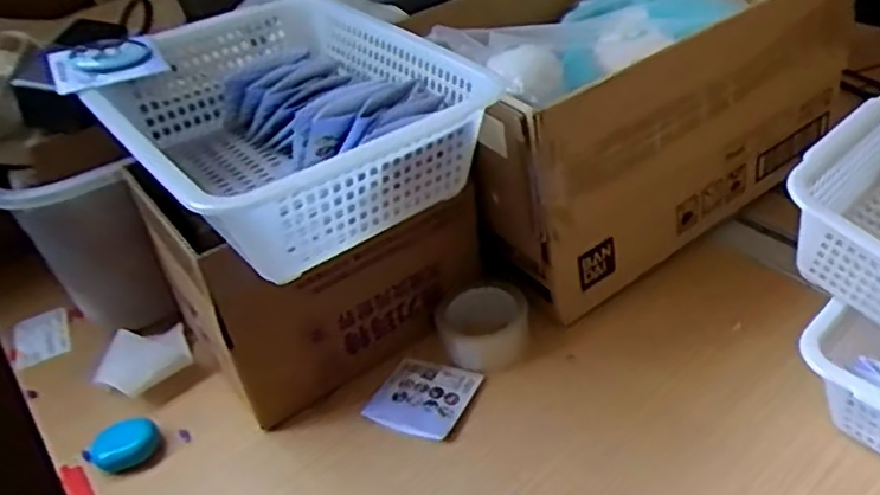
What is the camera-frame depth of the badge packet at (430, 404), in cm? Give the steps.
Edges: (361, 414), (483, 376)
Real size parallel to the image plane ≈ 12.3 cm
Apparent size = √((483 − 361)² + (414 − 376)²) = 128 px
Focal length ≈ 740 px
Distance = focal length × real size ÷ apparent size = 740 × 12.3 ÷ 128 = 71.1 cm
